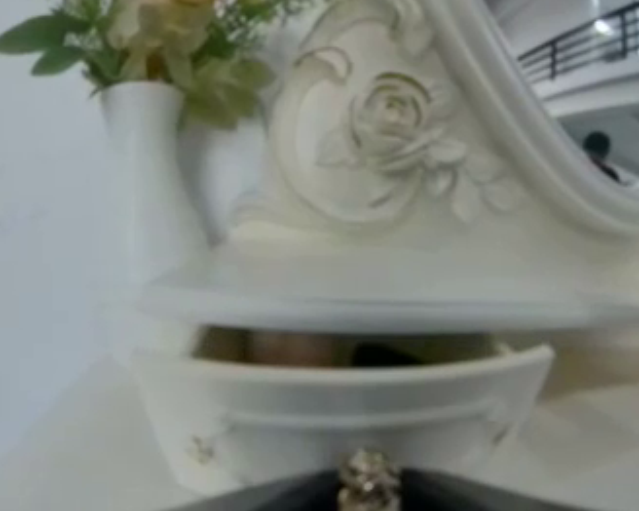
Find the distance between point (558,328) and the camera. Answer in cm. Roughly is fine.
11 cm
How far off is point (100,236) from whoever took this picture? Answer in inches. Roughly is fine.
8 in
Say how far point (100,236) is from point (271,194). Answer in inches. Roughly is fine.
5 in
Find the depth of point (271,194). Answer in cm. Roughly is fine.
23 cm
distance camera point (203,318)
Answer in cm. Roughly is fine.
11 cm
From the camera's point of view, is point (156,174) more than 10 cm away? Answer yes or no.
Yes
